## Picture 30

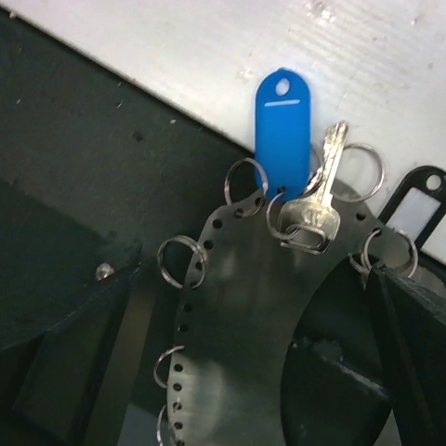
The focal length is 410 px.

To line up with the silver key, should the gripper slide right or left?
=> right
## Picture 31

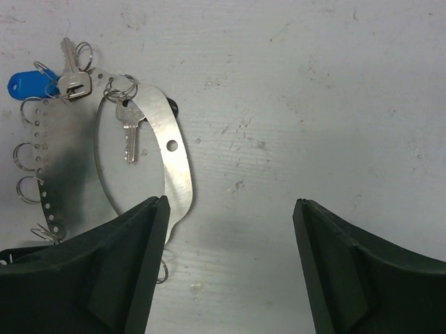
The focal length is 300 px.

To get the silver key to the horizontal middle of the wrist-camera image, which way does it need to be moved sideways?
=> right
